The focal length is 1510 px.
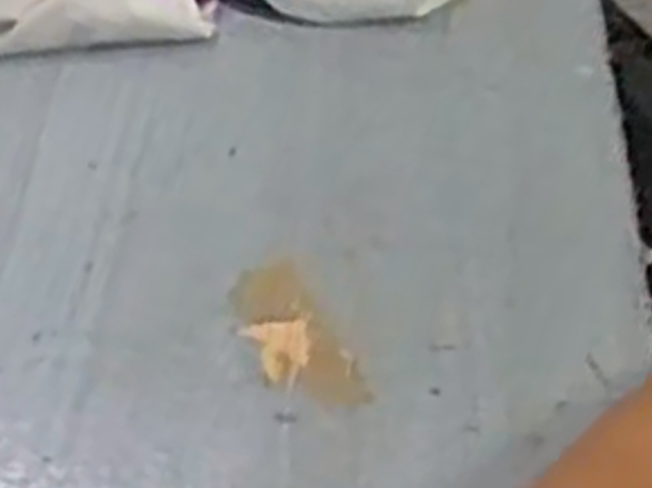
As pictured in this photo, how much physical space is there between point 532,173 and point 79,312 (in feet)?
0.683

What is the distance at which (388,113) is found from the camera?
0.704 metres

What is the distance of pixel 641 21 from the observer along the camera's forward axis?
29.90 inches

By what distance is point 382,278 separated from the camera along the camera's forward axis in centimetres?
62.5

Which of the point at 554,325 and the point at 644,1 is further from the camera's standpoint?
the point at 644,1

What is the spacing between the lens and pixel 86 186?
2.241ft

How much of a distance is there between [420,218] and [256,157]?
8.9 centimetres

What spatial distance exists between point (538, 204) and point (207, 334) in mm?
156

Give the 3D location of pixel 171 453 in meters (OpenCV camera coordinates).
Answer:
(-0.057, 0.078, 0.553)

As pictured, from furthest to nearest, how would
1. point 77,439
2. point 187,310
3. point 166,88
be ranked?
point 166,88 > point 187,310 > point 77,439

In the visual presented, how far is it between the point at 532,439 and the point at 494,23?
0.913 ft

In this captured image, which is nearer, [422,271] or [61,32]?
[422,271]

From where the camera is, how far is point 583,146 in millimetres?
687

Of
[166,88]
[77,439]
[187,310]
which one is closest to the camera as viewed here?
[77,439]

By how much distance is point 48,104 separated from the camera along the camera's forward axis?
722 millimetres

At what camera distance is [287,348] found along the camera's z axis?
0.592 m

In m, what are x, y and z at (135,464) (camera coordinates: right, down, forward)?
(-0.070, 0.081, 0.549)

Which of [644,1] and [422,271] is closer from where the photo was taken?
[422,271]

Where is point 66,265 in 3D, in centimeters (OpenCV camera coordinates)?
(-11.1, 0.9, 64.0)

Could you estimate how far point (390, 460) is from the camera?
55.1 cm

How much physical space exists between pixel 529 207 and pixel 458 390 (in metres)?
0.112

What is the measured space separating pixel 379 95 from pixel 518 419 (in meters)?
0.214

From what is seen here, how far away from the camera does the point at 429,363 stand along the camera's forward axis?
585 mm
